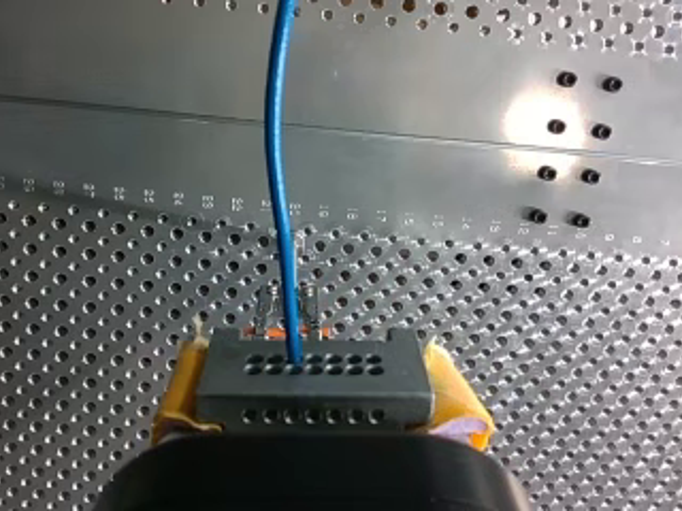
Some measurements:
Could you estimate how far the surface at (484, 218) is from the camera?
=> 0.451 metres.
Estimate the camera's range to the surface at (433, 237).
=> 0.453 metres.
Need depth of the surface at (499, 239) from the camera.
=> 0.457 metres.
